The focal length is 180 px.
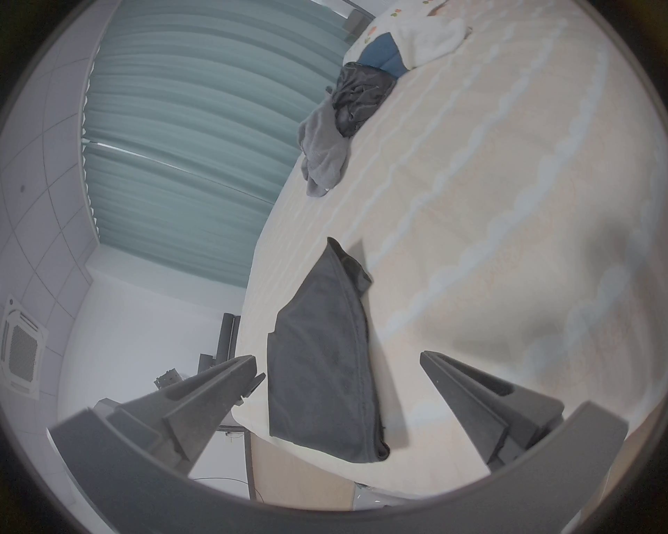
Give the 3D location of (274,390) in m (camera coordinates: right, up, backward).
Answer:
(-0.118, -0.244, -0.307)

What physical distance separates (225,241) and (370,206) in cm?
215.3

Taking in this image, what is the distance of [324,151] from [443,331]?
14.30 inches

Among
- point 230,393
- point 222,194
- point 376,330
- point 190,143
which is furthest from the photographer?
point 222,194

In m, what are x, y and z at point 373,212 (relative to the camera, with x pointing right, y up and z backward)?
(0.051, 0.069, -0.222)

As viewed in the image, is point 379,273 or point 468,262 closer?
point 468,262

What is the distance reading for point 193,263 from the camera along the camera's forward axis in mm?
2094

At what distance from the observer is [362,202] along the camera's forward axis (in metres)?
0.25

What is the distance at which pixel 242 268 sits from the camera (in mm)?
2301

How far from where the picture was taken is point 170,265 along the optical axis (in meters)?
2.01

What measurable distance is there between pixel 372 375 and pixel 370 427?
0.05 metres

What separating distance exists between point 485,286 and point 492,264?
0.01m

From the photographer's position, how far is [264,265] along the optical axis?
81.4 centimetres

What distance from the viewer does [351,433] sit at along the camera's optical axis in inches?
5.14

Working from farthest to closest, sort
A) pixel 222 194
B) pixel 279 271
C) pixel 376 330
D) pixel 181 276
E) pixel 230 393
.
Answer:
pixel 181 276
pixel 222 194
pixel 279 271
pixel 376 330
pixel 230 393

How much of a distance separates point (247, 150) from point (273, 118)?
0.35 meters

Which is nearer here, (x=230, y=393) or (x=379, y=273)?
(x=230, y=393)

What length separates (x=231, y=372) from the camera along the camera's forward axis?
6.7 centimetres

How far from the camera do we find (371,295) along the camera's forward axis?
0.609ft

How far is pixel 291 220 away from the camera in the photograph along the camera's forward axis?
0.61m

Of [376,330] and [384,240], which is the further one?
[384,240]

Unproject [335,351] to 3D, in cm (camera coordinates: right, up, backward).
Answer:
(0.3, -9.6, -19.4)

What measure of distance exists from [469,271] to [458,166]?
0.322 ft
